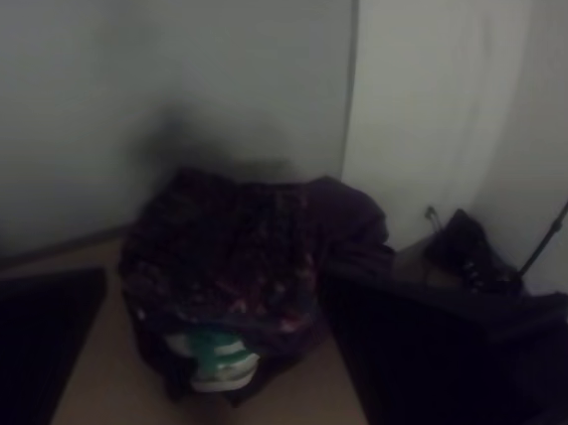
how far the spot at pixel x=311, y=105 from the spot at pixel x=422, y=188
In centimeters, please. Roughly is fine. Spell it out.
seventy-one centimetres

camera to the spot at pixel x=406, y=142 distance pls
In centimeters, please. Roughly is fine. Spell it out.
one hundred six centimetres

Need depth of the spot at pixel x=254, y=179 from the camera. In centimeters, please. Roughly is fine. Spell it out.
eighty-seven centimetres

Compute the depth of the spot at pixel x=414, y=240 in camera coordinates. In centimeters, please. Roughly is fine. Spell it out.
one hundred fifty-eight centimetres

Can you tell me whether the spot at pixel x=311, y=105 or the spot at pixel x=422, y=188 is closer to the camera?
the spot at pixel x=311, y=105

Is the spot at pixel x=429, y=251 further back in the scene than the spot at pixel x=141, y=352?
yep

